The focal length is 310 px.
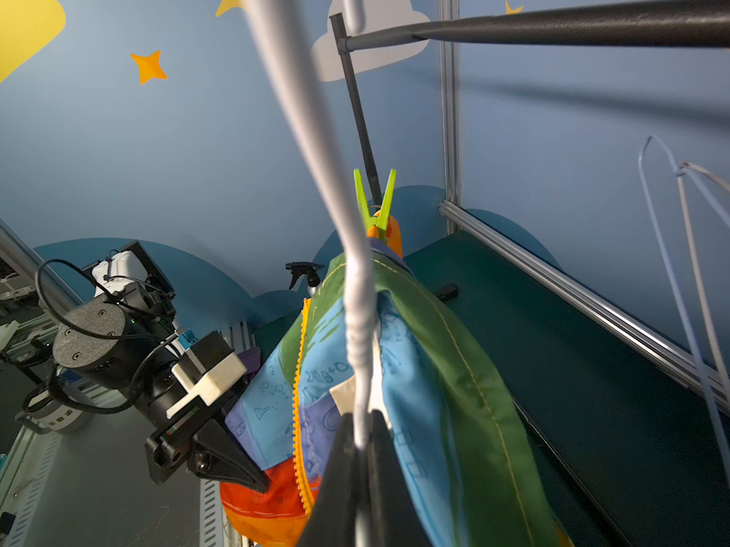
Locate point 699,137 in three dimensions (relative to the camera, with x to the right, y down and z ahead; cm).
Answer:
(45.0, -17.1, 42.2)

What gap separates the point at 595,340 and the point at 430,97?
66.3cm

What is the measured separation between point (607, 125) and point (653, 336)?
36.2 cm

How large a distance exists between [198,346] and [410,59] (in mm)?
775

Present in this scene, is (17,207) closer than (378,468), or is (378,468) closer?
(378,468)

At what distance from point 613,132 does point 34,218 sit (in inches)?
43.58

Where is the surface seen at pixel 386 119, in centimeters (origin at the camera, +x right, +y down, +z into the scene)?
(5.4, -38.0, 79.6)

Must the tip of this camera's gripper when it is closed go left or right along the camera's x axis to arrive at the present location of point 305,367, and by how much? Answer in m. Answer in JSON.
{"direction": "left", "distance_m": 0.025}

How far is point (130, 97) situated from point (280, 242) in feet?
1.383

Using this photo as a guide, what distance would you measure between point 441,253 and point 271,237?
52.4cm

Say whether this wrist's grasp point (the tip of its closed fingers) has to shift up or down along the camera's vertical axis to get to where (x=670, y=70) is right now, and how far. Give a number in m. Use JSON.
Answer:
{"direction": "up", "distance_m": 0.301}

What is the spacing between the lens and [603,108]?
50.9 cm

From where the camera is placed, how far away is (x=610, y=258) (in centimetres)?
61.8

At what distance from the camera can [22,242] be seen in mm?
619

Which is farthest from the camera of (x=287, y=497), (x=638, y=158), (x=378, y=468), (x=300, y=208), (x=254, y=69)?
(x=300, y=208)

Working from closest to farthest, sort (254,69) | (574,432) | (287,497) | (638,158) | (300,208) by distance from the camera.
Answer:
(287,497) → (638,158) → (574,432) → (254,69) → (300,208)

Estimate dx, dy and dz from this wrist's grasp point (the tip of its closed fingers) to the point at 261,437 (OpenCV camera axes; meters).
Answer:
(-0.088, 0.086, 0.172)

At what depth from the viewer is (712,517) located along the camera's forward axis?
1.495 feet

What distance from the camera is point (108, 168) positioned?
611 millimetres

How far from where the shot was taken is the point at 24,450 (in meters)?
0.747

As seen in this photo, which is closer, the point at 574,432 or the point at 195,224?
the point at 574,432

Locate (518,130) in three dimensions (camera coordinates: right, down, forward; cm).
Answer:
(33.9, -29.7, 68.2)

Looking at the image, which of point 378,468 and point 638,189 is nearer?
point 378,468

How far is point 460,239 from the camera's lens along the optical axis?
39.88 inches

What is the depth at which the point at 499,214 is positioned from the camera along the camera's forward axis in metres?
0.858

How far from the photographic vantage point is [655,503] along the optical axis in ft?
1.557

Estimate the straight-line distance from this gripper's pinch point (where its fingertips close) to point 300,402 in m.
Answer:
0.055
